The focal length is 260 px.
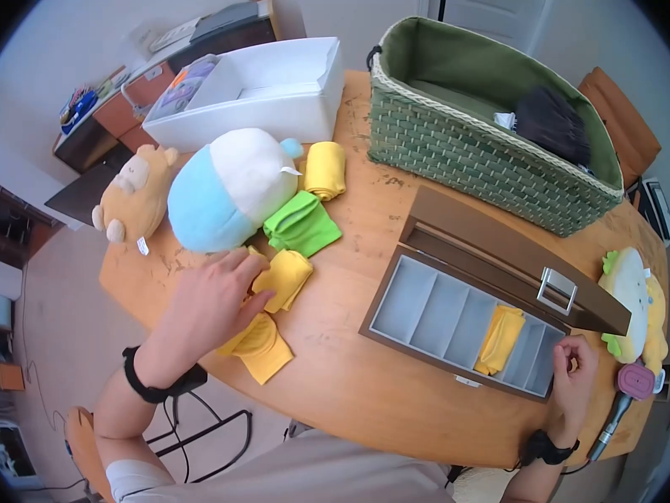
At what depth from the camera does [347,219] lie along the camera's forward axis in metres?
0.384

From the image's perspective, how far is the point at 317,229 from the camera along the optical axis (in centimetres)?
35.4

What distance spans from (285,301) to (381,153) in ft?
0.857

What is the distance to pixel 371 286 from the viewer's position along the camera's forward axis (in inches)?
14.03

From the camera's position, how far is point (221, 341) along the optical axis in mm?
235

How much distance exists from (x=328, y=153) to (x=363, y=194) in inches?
3.30

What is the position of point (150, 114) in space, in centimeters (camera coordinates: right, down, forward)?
(-37.3, -28.3, 36.4)

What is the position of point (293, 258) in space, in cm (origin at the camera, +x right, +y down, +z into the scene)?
(-5.4, 0.8, 33.0)

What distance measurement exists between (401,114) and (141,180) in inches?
17.32

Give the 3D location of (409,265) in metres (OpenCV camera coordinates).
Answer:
(0.092, 0.017, 0.311)

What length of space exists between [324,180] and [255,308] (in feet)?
0.660

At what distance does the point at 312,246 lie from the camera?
360 mm

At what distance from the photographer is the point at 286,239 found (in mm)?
338

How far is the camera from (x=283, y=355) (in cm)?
32.7

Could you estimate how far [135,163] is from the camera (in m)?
0.362

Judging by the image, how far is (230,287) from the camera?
235mm

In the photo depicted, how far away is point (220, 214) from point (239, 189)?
1.59 inches

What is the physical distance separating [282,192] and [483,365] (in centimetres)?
35.4
